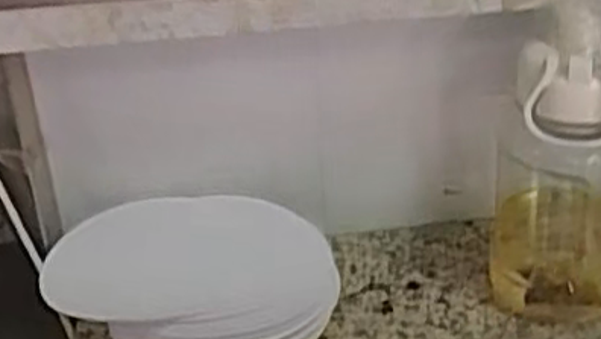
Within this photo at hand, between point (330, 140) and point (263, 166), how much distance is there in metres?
0.055

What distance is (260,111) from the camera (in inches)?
25.90

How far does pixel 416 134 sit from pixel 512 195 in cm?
9.7

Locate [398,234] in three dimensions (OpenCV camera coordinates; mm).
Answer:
(72, 48, 684)

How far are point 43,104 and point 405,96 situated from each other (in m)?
0.244

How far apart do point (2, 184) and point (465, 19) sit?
0.298 m

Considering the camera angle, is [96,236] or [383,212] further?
[383,212]

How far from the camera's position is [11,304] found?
24.56 inches

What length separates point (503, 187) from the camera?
616 mm

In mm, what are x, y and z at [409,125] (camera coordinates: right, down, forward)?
(80, -32, 686)

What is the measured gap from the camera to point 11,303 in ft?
2.043

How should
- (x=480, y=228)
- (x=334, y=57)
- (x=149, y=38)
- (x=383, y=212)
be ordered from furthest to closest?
(x=383, y=212) > (x=480, y=228) > (x=334, y=57) > (x=149, y=38)

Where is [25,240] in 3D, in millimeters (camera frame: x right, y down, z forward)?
(-172, 45, 596)

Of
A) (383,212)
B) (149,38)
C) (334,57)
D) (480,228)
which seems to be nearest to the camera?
(149,38)

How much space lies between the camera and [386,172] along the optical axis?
74.0 cm

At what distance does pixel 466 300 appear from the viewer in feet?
2.052

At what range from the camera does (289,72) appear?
60.8cm

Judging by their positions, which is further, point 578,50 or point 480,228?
point 480,228

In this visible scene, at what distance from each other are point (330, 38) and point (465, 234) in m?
0.200

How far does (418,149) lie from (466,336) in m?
0.172

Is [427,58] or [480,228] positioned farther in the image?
[480,228]

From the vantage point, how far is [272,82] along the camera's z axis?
2.037ft

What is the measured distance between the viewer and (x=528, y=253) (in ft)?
1.963
